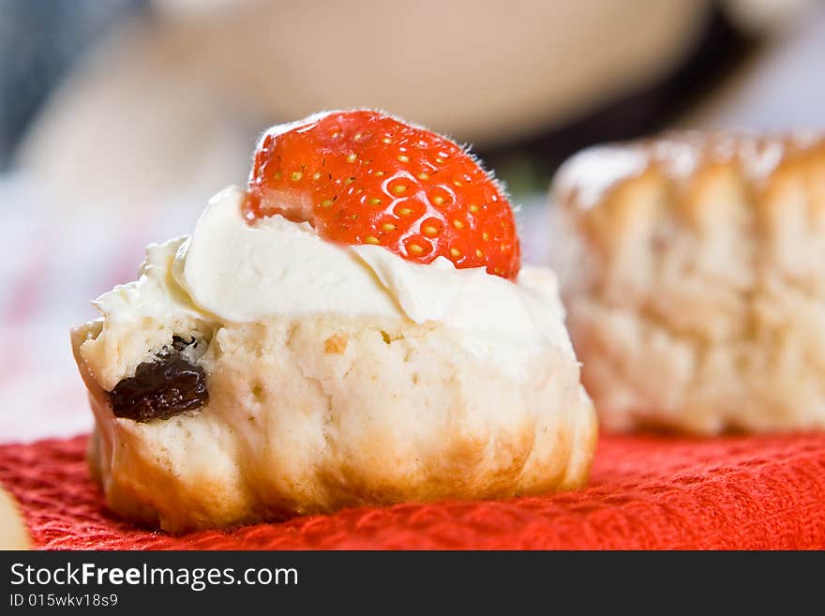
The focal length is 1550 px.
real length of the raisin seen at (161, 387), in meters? 0.011 meters
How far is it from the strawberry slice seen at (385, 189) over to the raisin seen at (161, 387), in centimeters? 3.3 centimeters
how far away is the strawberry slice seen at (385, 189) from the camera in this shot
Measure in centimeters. 17.4 centimeters
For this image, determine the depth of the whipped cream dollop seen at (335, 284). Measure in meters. 0.169 meters
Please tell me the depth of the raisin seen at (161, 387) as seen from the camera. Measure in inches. 6.7 inches
